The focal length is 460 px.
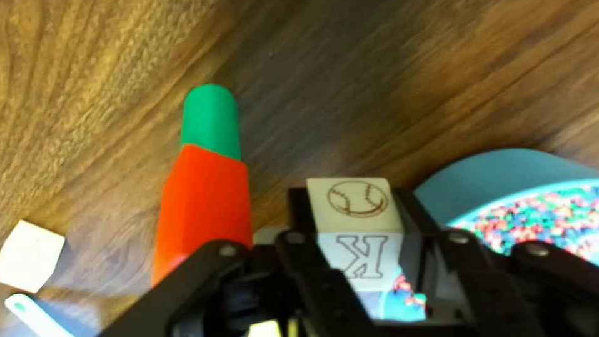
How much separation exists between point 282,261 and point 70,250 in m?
0.252

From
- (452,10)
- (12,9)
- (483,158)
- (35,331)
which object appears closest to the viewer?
(12,9)

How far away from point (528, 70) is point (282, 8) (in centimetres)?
14.2

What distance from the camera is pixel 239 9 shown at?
0.215 m

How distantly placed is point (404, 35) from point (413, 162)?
89mm

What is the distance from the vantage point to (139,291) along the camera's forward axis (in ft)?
1.155

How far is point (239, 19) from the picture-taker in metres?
0.219

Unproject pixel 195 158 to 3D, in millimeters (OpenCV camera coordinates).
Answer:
(-43, -4, 185)

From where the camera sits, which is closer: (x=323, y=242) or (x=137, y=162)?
(x=323, y=242)

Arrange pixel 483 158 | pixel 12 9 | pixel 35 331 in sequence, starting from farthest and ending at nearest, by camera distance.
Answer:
1. pixel 35 331
2. pixel 483 158
3. pixel 12 9

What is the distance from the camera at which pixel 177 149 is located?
0.871ft

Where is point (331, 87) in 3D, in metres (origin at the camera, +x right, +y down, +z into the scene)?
(0.017, -0.044, 0.252)

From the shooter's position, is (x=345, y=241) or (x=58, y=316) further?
(x=58, y=316)

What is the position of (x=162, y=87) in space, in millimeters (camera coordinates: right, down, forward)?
(-72, -43, 237)

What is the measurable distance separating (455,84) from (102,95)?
0.192 meters

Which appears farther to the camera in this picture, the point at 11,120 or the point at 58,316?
the point at 58,316

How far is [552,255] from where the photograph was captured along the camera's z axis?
0.121 m

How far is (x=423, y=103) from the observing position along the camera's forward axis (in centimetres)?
26.7

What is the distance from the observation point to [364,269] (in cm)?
15.6

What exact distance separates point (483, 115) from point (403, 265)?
159 mm

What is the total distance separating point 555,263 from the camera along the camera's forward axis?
4.64 inches

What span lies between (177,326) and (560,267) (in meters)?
0.092

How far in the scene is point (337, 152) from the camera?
28.3cm
